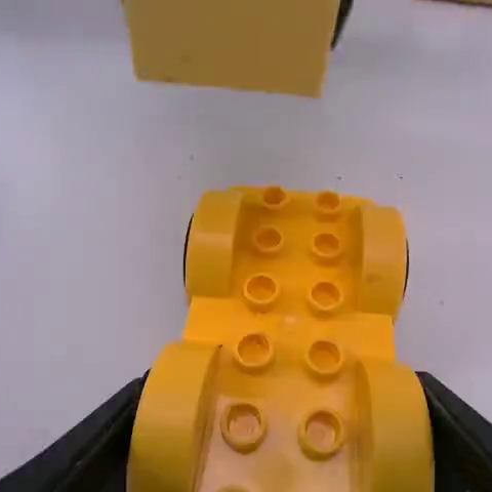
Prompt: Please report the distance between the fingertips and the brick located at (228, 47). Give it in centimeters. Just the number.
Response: 7.5

